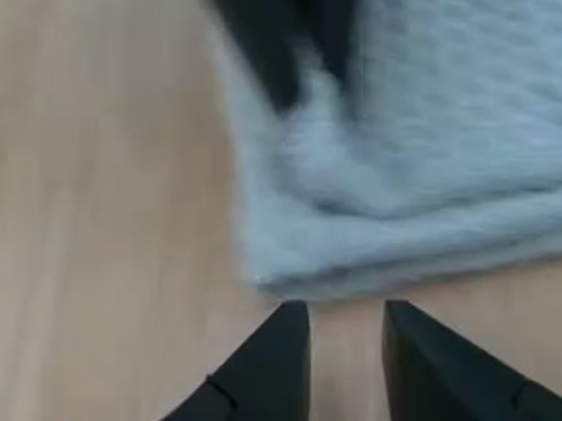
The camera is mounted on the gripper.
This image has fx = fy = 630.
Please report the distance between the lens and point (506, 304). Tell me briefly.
The z-distance from the camera to point (506, 304) is 12.1 centimetres.
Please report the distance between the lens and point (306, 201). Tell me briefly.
The z-distance from the camera to point (306, 201) is 13.5 centimetres.
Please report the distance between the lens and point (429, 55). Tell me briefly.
The z-distance from the camera to point (429, 55) is 15.0 centimetres.
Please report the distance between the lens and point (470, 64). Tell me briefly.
The z-distance from the camera to point (470, 64) is 14.7 centimetres.
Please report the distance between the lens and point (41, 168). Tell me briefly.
The z-distance from the camera to point (41, 168) is 15.9 centimetres.
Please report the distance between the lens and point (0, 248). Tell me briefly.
The z-distance from the camera to point (0, 248) is 14.9 centimetres.
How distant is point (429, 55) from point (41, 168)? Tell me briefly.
Between point (41, 168) and point (429, 55), the distance is 10.0 centimetres.
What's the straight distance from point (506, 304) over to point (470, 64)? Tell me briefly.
distance from point (506, 304) to point (470, 64) is roughly 5.8 centimetres
